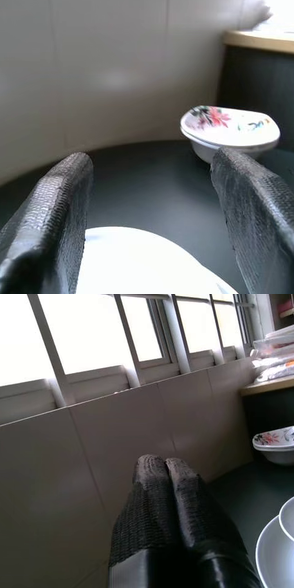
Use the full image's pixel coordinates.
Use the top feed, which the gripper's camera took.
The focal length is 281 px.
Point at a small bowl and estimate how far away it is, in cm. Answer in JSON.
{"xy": [231, 129], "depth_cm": 43.6}
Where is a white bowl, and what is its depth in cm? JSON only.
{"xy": [142, 261], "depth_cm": 19.8}
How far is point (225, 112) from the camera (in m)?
0.446
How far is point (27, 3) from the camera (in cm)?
32.8
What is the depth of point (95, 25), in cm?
38.6
